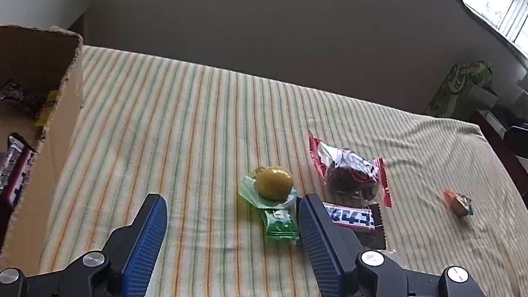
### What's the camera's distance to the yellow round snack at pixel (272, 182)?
Depth: 21.7 cm.

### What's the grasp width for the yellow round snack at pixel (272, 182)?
Around 2.8 cm, I'd say.

